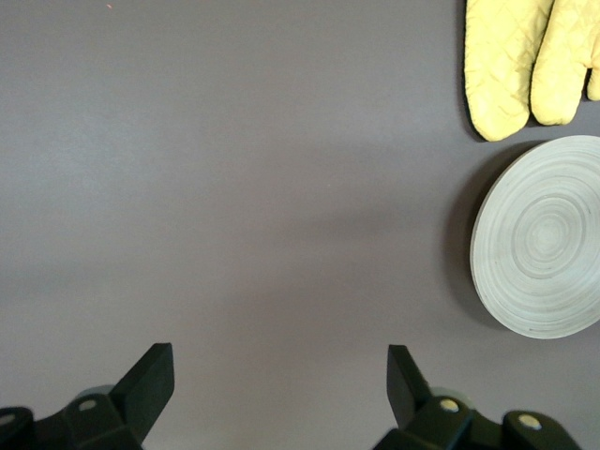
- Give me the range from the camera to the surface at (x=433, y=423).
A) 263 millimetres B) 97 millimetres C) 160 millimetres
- B
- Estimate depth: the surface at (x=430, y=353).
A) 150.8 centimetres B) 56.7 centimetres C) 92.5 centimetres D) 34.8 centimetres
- B
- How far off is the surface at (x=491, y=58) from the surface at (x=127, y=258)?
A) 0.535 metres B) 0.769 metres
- A
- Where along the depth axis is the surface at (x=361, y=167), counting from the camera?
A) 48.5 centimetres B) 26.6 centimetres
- A
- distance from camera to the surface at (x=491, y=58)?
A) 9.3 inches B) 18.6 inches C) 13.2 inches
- B
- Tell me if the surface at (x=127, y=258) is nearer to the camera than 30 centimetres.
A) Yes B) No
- B
